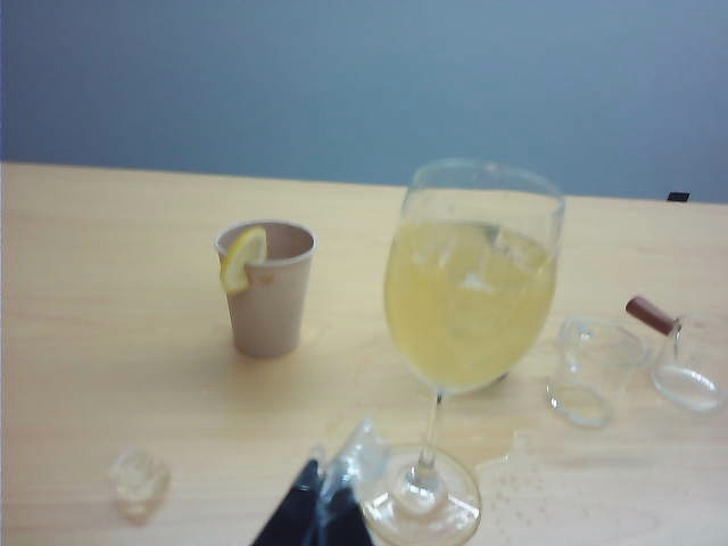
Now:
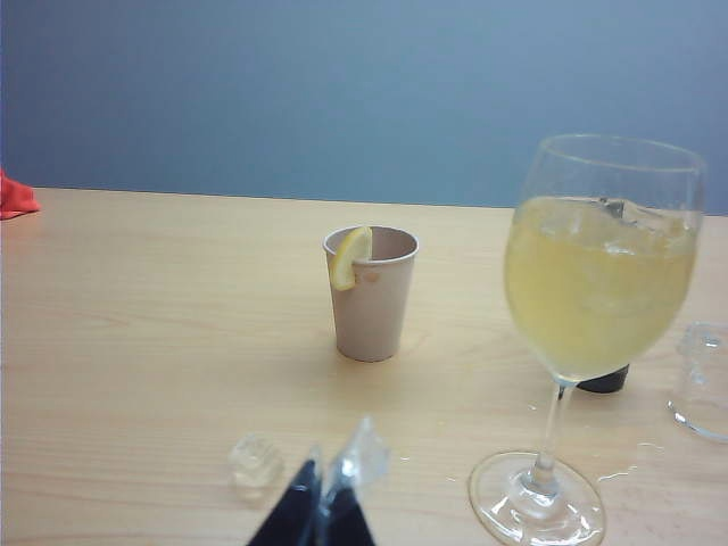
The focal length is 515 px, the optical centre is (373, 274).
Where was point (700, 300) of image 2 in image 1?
[583, 285]
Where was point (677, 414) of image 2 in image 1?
[553, 400]
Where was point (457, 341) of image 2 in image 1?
[357, 333]
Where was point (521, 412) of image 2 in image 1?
[413, 405]
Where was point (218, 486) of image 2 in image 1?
[100, 503]
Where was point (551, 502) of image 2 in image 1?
[432, 496]
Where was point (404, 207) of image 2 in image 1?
[313, 186]
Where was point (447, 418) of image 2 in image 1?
[341, 415]
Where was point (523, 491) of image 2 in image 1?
[407, 488]
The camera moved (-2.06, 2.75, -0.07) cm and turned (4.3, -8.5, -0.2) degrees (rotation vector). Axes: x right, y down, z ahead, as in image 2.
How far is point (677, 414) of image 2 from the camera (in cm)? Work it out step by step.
In image 1: (553, 400)
Lens distortion: small
Without the rotation = (553, 400) rotated by (-4.3, 8.5, 0.2) degrees = (649, 453)
Shift in y = 453 - 414 = 39 px
Pixels from centre = 453 - 274 = 179 px
Depth = (focal length × move down - pixels from centre × move ahead) / shift = (515 × 2.75 - 179 × (-0.07)) / 39 = (1416.25 - (-12.53)) / 39 = 1428.78 / 39 = 36.6 cm
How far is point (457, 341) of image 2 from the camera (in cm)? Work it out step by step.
In image 1: (357, 333)
Lens distortion: small
Without the rotation = (357, 333) rotated by (-4.3, 8.5, 0.2) degrees = (434, 373)
Shift in y = 373 - 341 = 32 px
Pixels from centre = 373 - 274 = 99 px
Depth = (focal length × move down - pixels from centre × move ahead) / shift = (515 × 2.75 - 99 × (-0.07)) / 32 = (1416.25 - (-6.93)) / 32 = 1423.18 / 32 = 44.5 cm
